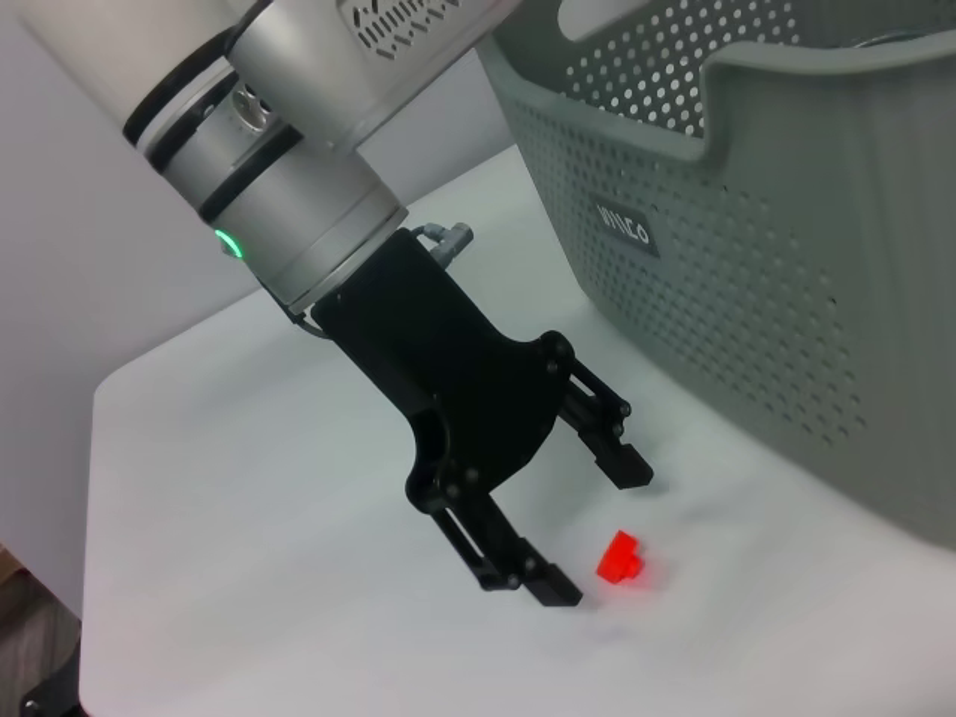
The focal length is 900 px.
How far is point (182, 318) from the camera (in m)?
0.782
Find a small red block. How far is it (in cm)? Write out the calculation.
Pixel: (626, 560)
Edge pixels: (612, 583), (634, 539)
Size in pixels = √((634 − 612)² + (583 − 539)²) = 49 px
Actual size ≈ 2.0 cm
Depth = focal length × actual size ÷ size in pixels = 900 × 2.0 ÷ 49 = 36.7 cm
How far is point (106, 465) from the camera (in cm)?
65.0
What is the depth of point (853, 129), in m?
0.226
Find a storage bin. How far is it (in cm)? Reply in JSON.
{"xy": [777, 299], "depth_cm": 30.9}
